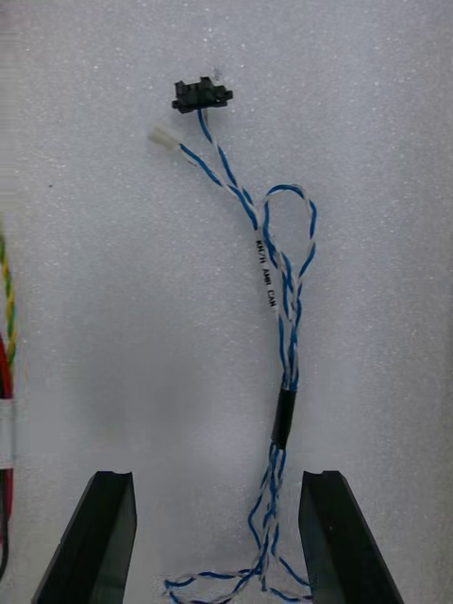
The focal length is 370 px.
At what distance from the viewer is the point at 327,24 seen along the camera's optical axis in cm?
9.5

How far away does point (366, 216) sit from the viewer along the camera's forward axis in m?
0.107

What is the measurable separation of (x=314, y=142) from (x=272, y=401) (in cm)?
7.7

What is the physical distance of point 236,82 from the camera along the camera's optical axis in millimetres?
98

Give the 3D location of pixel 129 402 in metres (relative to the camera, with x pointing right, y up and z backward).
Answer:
(-0.028, -0.031, -0.116)

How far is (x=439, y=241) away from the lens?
0.358 feet

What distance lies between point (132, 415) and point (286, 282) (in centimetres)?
6.3

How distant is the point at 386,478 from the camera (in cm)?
12.6

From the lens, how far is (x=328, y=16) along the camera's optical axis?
9.5cm

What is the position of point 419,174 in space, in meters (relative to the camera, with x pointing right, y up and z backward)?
(0.057, 0.036, -0.105)

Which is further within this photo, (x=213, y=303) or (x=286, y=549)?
(x=286, y=549)

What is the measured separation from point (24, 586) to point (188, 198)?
145 millimetres

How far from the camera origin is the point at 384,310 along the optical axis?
11.3 cm

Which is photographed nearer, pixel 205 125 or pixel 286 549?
pixel 205 125

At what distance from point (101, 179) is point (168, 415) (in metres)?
0.073

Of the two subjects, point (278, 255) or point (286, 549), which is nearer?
point (278, 255)

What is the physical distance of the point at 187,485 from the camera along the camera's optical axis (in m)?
0.123

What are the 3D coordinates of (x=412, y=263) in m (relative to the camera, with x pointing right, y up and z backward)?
(0.058, 0.011, -0.110)

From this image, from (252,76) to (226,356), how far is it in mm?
78

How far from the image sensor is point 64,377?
0.113m

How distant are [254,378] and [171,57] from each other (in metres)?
0.093
